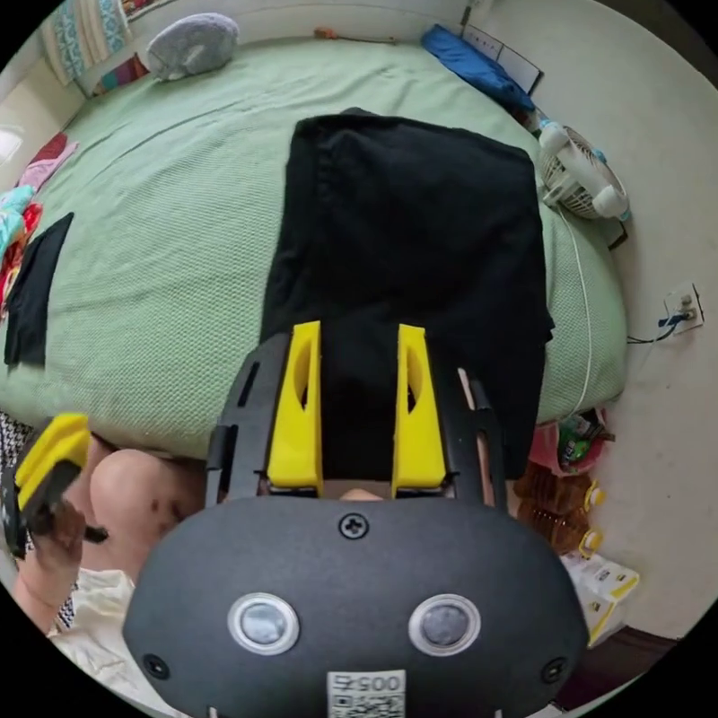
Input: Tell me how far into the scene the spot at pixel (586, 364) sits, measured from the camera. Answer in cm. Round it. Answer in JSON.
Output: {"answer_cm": 34}
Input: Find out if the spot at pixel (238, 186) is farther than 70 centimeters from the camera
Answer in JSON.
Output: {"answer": false}
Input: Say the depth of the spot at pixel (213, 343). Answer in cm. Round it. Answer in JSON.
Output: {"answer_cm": 30}
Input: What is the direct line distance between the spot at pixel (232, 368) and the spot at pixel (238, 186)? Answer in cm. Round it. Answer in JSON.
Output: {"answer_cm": 30}
